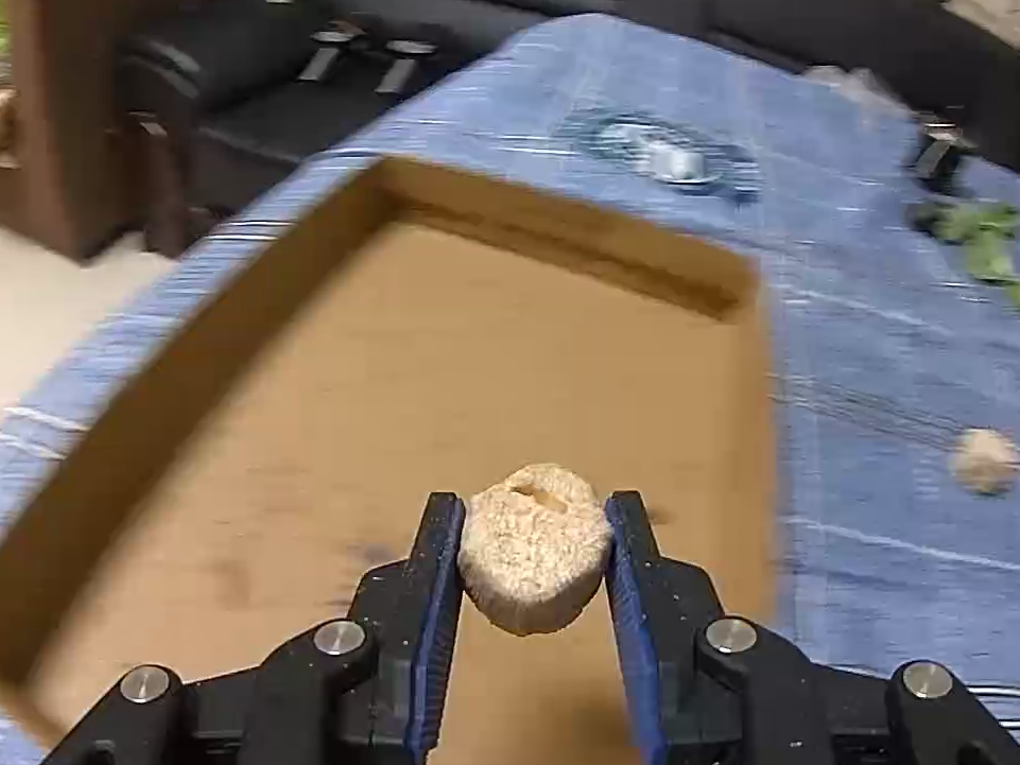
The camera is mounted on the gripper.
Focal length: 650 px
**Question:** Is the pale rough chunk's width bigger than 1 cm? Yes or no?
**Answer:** yes

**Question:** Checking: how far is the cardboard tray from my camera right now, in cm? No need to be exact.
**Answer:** 33

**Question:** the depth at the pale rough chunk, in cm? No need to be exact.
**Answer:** 10

